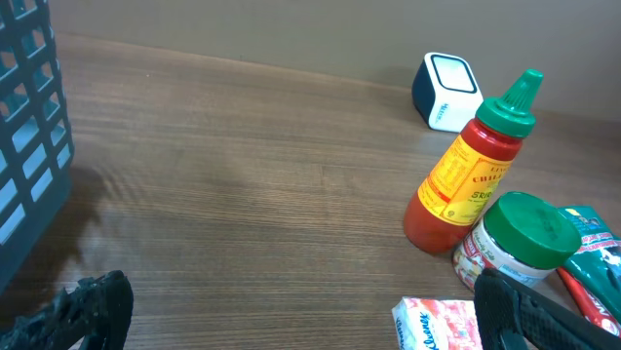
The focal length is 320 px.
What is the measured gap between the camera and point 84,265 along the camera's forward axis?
245 mm

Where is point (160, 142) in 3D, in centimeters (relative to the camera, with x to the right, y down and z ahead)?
(-17.5, -3.8, 36.8)

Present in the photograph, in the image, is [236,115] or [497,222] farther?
[236,115]

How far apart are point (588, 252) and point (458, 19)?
431 millimetres

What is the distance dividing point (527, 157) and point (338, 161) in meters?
0.339

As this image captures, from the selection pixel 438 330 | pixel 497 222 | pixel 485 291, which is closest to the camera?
pixel 485 291

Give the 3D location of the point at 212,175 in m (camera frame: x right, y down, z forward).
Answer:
(-0.107, 0.001, 0.344)

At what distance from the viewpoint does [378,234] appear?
12.86 inches

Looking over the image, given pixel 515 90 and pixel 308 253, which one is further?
pixel 308 253

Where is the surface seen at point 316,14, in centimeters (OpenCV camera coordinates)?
(1.0, -27.5, 53.9)

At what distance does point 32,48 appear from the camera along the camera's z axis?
209mm

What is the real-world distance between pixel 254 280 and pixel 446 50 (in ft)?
1.812

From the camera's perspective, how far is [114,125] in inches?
14.80

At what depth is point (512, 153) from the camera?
0.813 feet

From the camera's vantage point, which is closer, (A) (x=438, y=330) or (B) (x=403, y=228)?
(A) (x=438, y=330)

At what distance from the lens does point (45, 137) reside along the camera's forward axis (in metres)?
0.226

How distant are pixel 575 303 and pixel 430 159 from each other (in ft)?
0.745

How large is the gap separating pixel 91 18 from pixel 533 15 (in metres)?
0.765

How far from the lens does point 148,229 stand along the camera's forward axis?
0.279 meters

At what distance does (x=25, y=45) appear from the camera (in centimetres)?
20.3

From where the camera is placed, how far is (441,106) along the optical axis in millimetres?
500

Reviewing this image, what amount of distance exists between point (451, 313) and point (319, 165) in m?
0.216

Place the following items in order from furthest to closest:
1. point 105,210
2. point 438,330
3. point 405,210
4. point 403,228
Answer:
point 405,210 → point 403,228 → point 105,210 → point 438,330
